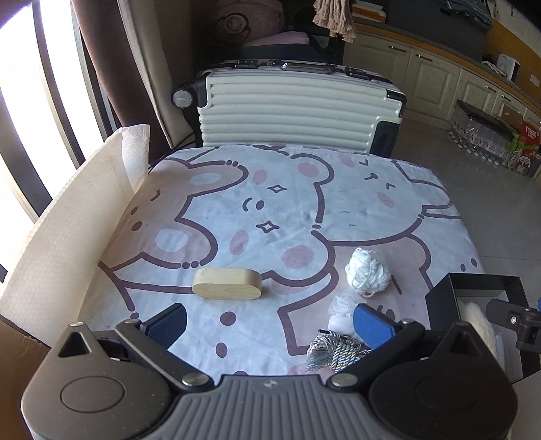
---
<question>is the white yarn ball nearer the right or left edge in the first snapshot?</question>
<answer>Right</answer>
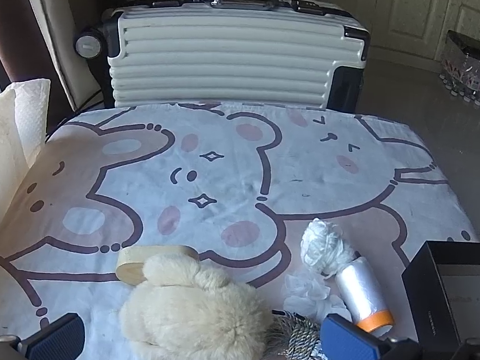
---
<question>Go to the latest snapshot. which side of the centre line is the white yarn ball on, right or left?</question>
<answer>Right</answer>
